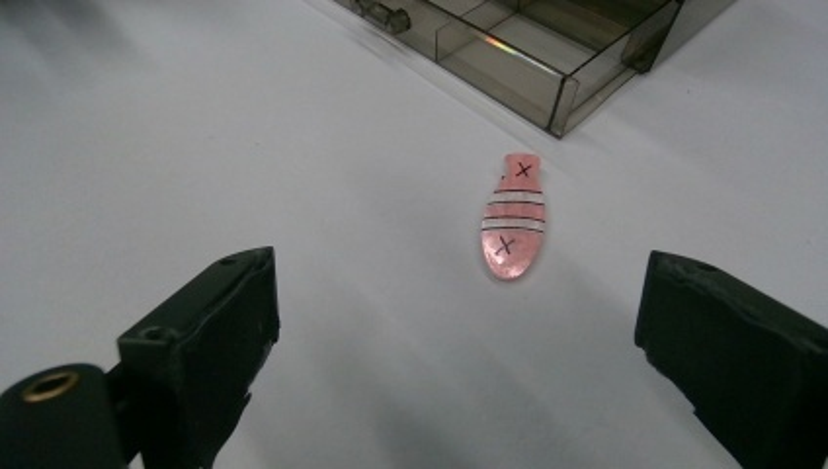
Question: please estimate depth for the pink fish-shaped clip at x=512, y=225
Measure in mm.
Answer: The pink fish-shaped clip at x=512, y=225 sits about 159mm away.

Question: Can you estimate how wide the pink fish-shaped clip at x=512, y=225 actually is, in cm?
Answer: About 2cm across.

